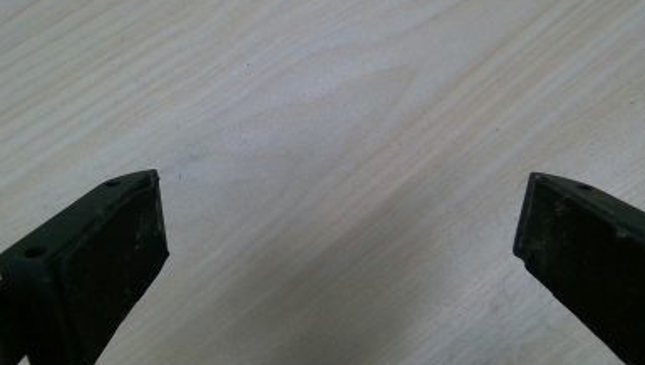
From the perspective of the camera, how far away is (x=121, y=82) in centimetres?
14.3

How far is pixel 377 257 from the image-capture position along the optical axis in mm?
132

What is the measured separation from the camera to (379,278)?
131 mm

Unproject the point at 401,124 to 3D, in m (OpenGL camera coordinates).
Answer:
(0.030, 0.022, -0.140)

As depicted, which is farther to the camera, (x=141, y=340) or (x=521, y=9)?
(x=521, y=9)

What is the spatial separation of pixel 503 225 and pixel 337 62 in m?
0.088

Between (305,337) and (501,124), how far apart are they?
108mm

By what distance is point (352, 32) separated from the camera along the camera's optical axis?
0.147 meters

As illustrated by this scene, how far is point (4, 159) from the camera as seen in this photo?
13.8 centimetres

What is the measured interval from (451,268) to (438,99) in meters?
0.064

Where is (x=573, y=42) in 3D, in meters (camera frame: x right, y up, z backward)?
(0.100, 0.056, -0.147)

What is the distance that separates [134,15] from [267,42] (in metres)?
0.057

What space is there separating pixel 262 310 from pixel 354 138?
7.2 centimetres

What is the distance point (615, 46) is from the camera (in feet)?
0.480

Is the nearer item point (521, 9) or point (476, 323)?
point (476, 323)

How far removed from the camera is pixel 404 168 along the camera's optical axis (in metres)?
0.138

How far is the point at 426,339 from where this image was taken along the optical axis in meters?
0.127

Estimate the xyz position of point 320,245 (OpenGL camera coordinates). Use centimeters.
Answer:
(-0.1, -2.3, -13.3)

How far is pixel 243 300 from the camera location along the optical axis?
12.9 cm

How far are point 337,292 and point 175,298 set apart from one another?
58mm
